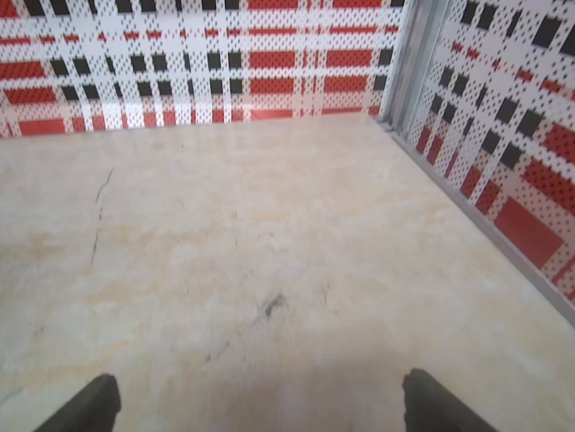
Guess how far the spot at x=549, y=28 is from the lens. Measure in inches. Looks like 12.2 inches.
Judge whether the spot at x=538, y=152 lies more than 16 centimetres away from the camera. Yes
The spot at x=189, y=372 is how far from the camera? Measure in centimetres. 17.4 centimetres, roughly.
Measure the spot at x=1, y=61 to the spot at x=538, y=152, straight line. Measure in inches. I'd say 26.2 inches.
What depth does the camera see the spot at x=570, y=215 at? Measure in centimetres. 29.8 centimetres from the camera.
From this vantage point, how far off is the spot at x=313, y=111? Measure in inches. 20.0 inches, roughly.
